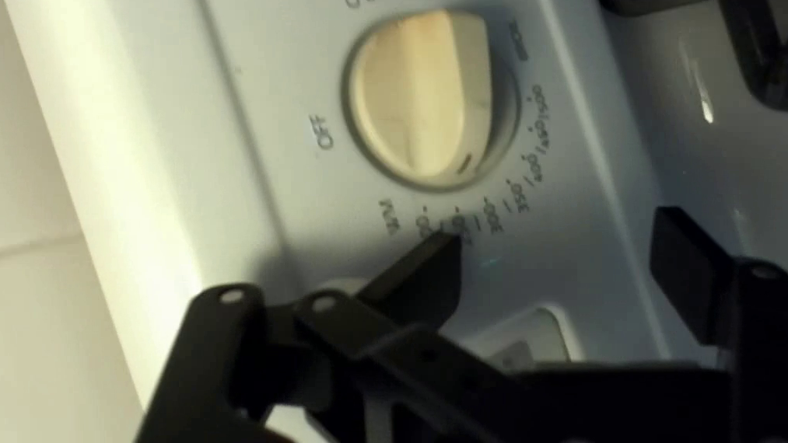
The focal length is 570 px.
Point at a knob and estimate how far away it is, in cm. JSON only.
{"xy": [421, 68], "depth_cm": 14.9}
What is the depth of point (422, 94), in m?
0.150
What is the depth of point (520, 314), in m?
0.168
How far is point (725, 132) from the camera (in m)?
0.292
